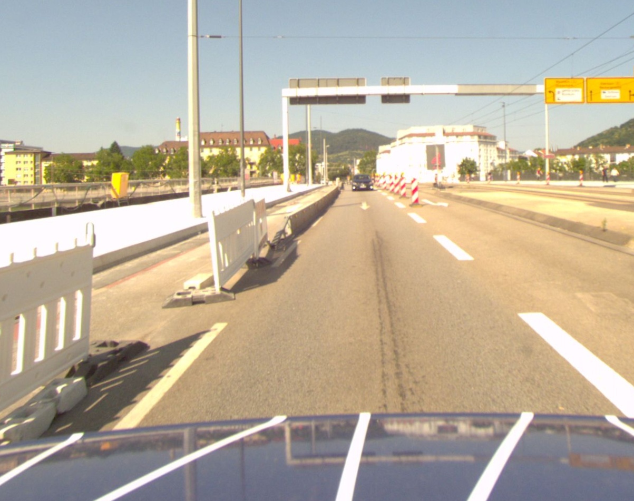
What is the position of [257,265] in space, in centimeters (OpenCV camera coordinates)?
(-95, 23, 834)

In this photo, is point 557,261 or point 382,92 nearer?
point 557,261

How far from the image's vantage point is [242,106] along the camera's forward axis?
2167 cm

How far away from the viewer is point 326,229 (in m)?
13.9

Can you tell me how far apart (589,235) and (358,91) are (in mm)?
27208

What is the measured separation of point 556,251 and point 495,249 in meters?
1.15

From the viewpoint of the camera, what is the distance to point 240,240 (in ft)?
23.9

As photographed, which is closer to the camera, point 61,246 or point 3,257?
point 3,257

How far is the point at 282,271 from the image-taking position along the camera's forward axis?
8435 millimetres

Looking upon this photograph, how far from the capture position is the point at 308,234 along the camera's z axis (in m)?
13.0

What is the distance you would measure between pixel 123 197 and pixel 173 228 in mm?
8808

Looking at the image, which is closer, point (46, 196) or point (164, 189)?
point (46, 196)

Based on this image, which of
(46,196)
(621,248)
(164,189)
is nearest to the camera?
(621,248)

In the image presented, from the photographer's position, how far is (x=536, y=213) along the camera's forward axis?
14256 millimetres

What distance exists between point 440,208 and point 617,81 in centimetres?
2461

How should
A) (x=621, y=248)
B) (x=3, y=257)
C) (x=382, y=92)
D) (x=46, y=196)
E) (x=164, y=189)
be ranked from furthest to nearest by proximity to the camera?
(x=382, y=92)
(x=164, y=189)
(x=46, y=196)
(x=3, y=257)
(x=621, y=248)

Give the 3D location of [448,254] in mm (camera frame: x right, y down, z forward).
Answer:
(2583, 71, 9224)

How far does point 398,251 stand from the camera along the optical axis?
32.2 ft

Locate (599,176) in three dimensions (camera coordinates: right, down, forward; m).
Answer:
(32.36, -8.27, 51.17)

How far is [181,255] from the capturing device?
440 inches

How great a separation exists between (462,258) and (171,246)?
7003 millimetres

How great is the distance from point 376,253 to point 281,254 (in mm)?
1974

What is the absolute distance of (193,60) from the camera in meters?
14.9
